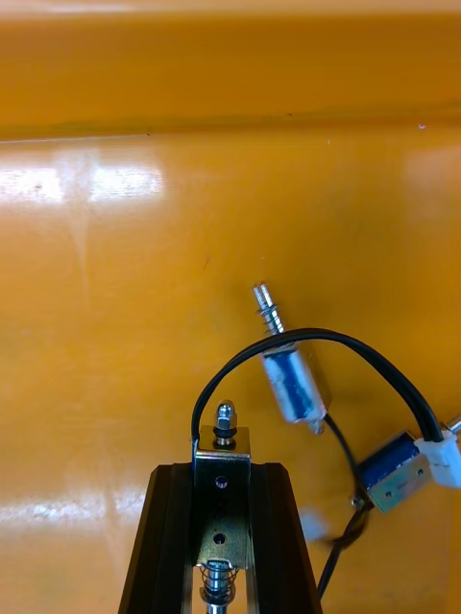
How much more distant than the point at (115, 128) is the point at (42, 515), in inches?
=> 1.3 inches behind.
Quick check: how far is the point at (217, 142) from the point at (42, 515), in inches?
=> It comes to 6.6 inches.
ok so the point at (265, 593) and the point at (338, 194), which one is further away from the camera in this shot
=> The point at (338, 194), I'd say.
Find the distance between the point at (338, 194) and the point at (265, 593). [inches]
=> Approximately 4.8 inches.
